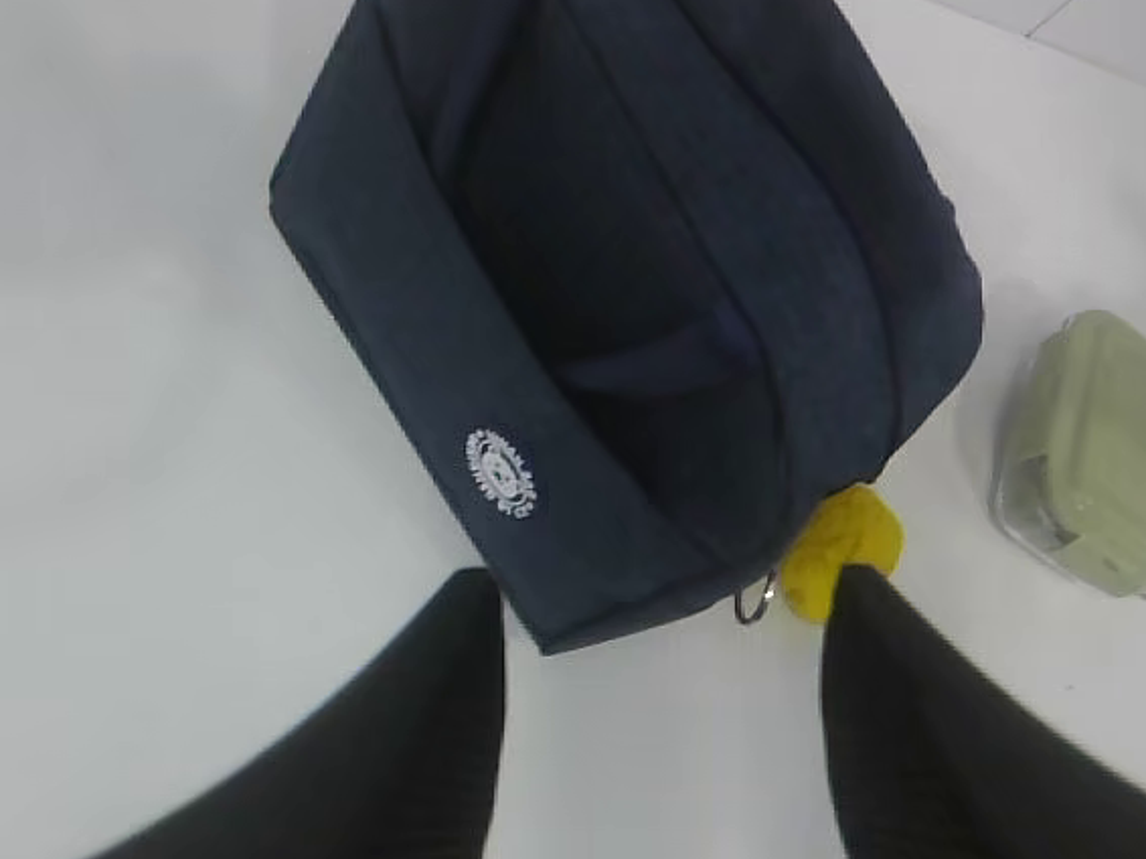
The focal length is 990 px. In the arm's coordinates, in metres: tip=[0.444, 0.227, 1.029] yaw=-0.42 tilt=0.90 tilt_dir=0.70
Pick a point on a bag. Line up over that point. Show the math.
Bag: at (610, 203)
Spot straight below the gripper: (273, 746)
Error right in the picture: about 0.035 m
Error up in the picture: about 0.126 m
Picture right, in the arm's axes = (cos(yaw), sin(yaw)) = (cos(-0.42), sin(-0.42)) = (0.913, -0.408)
Picture up, in the arm's axes = (-sin(yaw), cos(yaw)) = (0.408, 0.913)
Move = error right * picture right + error up * picture up = 0.035 * (0.913, -0.408) + 0.126 * (0.408, 0.913) = (0.083, 0.101) m
Goal = tip + move = (0.444, 0.227) + (0.083, 0.101) = (0.527, 0.328) m
Length of the move = sqrt(0.083^2 + 0.101^2) = 0.131 m
Already lined up (within 0.02 m)? 0.131 >= 0.02, so no
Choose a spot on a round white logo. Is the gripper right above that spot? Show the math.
Round white logo: at (497, 466)
Spot straight below the gripper: (273, 746)
Error right in the picture: about 0.046 m
Error up in the picture: about 0.085 m
Picture right, in the arm's axes = (cos(yaw), sin(yaw)) = (cos(-0.42), sin(-0.42)) = (0.913, -0.408)
Picture up, in the arm's axes = (-sin(yaw), cos(yaw)) = (0.408, 0.913)
Move = error right * picture right + error up * picture up = 0.046 * (0.913, -0.408) + 0.085 * (0.408, 0.913) = (0.077, 0.059) m
Goal = tip + move = (0.444, 0.227) + (0.077, 0.059) = (0.521, 0.286) m
Length of the move = sqrt(0.077^2 + 0.059^2) = 0.097 m
Lined up (within 0.02 m)? 0.097 >= 0.02, so no
